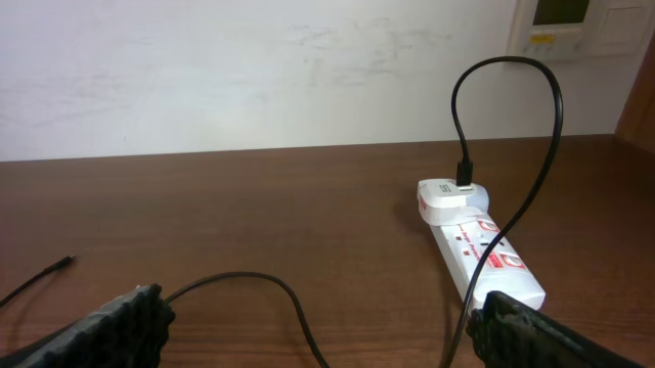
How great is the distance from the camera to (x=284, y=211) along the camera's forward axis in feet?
1.46

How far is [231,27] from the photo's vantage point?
0.53 meters

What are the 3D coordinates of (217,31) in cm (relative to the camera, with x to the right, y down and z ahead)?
(-17.2, -24.4, 53.0)

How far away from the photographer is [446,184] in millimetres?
372

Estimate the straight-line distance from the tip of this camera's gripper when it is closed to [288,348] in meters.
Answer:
0.20

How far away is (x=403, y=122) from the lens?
24.13 inches

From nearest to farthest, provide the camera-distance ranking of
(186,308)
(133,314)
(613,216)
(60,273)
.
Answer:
(133,314), (186,308), (60,273), (613,216)

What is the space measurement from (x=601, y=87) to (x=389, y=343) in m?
0.62

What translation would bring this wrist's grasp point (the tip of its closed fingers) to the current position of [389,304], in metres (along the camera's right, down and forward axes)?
(0.060, 0.077, 0.209)

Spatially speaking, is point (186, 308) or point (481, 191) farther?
point (481, 191)

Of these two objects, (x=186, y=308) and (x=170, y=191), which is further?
(x=170, y=191)

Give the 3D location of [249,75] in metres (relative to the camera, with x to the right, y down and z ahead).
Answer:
(-0.128, -0.184, 0.565)

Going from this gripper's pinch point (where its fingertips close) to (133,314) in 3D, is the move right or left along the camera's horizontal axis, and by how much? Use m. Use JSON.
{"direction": "left", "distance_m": 0.046}

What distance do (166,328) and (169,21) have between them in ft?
1.83

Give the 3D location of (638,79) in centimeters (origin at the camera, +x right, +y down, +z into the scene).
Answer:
(55.5, -18.3, 58.3)

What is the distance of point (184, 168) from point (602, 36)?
726 mm

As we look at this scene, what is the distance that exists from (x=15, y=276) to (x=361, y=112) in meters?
0.52

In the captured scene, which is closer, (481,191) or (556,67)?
(481,191)

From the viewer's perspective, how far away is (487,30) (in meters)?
0.54

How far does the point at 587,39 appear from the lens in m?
0.54

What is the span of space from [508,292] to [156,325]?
0.928 feet

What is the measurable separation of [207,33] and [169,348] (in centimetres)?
46.2

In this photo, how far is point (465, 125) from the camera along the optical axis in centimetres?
61.7

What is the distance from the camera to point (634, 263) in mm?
336

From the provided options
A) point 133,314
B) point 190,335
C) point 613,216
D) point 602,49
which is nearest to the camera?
point 133,314

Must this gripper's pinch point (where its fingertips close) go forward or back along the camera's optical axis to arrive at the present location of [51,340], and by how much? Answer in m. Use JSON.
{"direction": "back", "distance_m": 0.033}

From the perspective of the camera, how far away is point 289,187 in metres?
0.50
